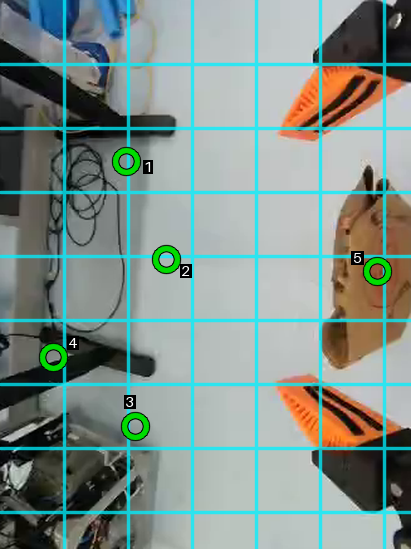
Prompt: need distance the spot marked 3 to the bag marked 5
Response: 102.4 cm.

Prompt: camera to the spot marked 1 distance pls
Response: 113.8 cm.

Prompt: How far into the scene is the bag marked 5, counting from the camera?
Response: 59.4 cm.

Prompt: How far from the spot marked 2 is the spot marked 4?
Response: 70.5 cm.

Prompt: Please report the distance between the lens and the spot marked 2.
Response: 108.1 cm.

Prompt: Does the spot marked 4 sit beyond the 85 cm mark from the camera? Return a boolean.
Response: True

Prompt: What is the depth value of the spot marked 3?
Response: 117.6 cm.

